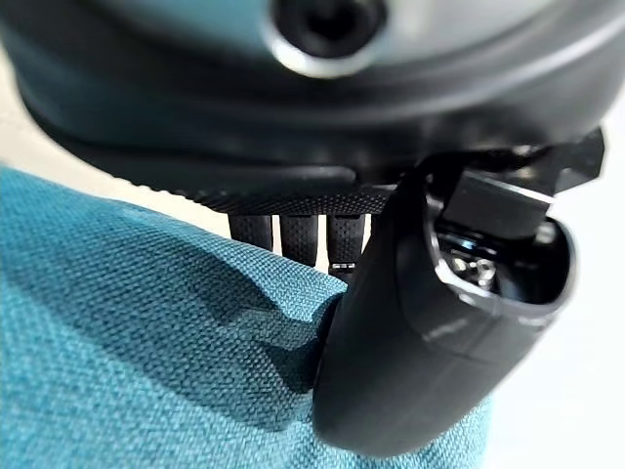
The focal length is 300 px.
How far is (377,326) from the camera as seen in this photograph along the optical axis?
0.070 m

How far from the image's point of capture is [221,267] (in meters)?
0.083

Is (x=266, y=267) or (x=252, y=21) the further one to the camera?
(x=266, y=267)

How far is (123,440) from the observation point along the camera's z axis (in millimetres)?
73

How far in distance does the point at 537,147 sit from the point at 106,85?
8.4cm

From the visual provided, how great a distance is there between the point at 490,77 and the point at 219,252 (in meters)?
0.074

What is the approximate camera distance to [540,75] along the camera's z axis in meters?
0.046

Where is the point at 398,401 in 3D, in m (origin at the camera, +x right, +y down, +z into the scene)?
(0.018, 0.038, 0.073)

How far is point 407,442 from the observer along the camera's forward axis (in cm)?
8.2

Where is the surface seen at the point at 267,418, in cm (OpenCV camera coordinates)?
(-1.6, 4.7, 8.1)

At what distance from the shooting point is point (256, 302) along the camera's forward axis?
0.275 ft

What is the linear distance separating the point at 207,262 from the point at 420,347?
5.9 centimetres

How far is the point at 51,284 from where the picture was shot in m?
0.071

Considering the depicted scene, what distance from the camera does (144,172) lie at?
65mm

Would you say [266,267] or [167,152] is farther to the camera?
[266,267]

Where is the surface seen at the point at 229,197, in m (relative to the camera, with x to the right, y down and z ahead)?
(-0.025, -0.012, 0.077)

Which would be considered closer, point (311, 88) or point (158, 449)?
point (311, 88)

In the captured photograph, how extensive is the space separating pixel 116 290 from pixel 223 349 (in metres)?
0.031

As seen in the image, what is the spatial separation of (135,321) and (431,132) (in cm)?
8.2

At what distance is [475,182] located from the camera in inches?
2.36

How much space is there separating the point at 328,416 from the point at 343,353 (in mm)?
21
